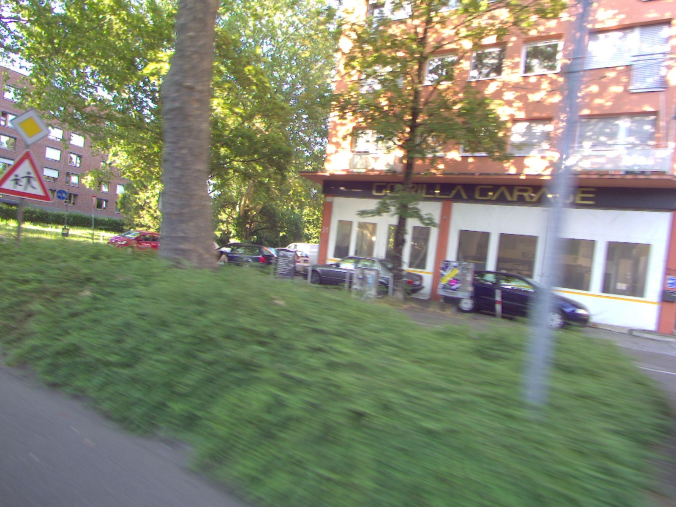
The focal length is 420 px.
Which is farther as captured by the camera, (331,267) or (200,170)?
(331,267)

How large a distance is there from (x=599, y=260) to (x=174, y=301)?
14.3 m

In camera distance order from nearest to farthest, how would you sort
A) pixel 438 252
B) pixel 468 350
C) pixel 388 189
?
1. pixel 468 350
2. pixel 438 252
3. pixel 388 189

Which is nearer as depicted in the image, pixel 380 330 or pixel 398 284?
pixel 380 330

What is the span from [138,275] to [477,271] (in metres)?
11.0

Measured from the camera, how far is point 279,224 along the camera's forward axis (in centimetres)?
5221

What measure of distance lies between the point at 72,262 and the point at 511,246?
78.3ft

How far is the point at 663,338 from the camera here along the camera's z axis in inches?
490

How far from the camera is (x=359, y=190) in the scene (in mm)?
18319

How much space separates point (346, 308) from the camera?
496cm

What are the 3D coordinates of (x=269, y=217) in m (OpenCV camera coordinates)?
(-8.37, -4.23, 51.16)

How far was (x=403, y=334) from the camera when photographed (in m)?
3.96

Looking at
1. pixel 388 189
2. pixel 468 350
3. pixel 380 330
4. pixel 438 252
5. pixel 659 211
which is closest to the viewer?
pixel 380 330

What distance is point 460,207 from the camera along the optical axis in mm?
16219

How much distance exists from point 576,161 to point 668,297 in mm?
13228

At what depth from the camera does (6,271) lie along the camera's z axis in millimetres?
5491

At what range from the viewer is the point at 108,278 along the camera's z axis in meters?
5.27

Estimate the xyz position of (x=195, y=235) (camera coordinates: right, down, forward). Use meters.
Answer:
(-2.13, -0.25, 6.25)

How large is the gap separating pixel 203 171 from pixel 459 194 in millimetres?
11969

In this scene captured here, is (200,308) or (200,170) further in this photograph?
(200,170)

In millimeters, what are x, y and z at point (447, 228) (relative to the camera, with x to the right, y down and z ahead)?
(4285, -949, 16394)

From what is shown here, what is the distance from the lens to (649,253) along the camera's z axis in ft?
43.0

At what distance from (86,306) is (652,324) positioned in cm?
1525
